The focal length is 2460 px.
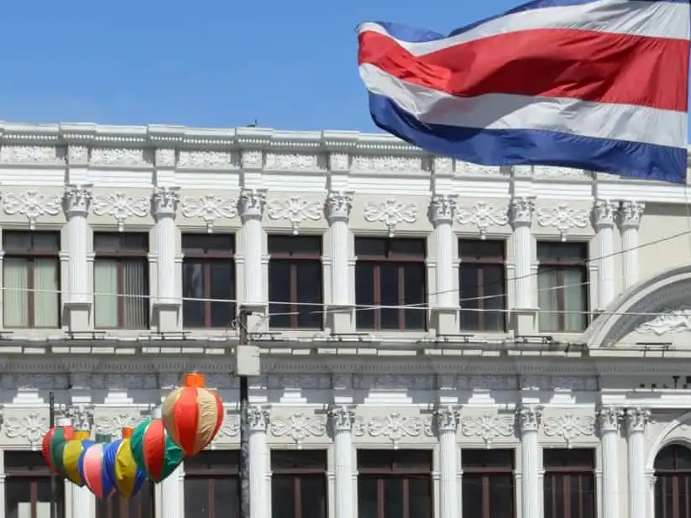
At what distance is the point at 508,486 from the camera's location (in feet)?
180

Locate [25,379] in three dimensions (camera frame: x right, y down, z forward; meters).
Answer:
(-6.69, 2.52, 51.31)

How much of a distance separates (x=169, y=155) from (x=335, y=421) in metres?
6.75

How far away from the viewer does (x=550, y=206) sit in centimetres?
5547

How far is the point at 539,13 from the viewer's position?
28.6 metres

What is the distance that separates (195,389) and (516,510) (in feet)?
55.8

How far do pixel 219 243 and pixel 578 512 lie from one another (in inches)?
397

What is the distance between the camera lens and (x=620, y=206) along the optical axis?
5589 cm

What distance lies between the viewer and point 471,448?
5438cm

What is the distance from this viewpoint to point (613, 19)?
93.9 feet

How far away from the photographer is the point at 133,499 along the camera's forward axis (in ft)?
171

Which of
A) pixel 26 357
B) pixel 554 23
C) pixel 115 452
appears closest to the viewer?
pixel 554 23

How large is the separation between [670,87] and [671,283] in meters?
26.8

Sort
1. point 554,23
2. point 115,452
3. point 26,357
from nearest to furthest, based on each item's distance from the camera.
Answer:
point 554,23
point 115,452
point 26,357

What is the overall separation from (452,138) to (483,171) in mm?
25970

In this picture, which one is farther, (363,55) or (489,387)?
(489,387)

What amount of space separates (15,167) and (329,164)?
22.7ft

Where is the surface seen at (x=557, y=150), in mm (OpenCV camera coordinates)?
(2422, -1238, 28369)

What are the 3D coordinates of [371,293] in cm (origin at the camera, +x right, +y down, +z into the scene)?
(57, 76, 5447)

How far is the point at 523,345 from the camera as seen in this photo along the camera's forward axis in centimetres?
5406

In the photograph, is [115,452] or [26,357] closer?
[115,452]

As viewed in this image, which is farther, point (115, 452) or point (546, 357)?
point (546, 357)

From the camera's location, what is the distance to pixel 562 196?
5558 cm
